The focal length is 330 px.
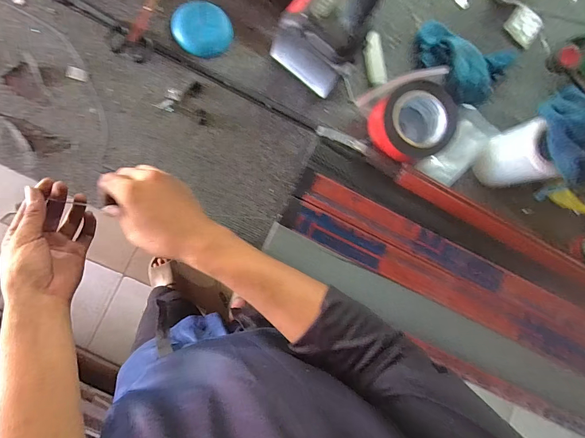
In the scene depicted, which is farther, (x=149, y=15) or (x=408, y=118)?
(x=408, y=118)

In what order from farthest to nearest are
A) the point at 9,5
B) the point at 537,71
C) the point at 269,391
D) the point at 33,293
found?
the point at 537,71 → the point at 9,5 → the point at 33,293 → the point at 269,391

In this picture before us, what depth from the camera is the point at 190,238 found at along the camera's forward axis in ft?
1.130

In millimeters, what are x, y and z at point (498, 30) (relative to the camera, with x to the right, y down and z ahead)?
(366, -340, 625)

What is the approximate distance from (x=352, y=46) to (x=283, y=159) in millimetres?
183

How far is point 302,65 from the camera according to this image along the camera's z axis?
0.485 meters

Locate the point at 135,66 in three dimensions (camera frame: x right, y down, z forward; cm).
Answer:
(-23.7, -22.9, 47.3)

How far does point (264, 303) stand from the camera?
1.186ft

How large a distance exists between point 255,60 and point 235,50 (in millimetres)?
35

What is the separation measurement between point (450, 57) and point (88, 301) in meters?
1.486

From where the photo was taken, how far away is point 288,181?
1.719ft

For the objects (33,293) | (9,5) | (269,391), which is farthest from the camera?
(9,5)

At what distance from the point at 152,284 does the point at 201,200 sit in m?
1.021

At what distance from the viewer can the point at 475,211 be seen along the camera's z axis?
0.561m

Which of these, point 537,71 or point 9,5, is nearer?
point 9,5

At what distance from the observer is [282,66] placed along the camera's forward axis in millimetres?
519

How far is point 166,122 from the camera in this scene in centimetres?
48.4

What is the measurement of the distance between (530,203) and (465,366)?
0.970ft

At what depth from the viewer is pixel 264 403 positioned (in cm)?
27.2

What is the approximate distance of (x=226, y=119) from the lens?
504 mm

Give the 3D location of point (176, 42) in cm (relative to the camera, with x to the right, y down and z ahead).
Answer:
(-17.8, -26.8, 48.3)

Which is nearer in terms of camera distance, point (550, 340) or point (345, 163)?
point (345, 163)

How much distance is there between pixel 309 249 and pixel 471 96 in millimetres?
362
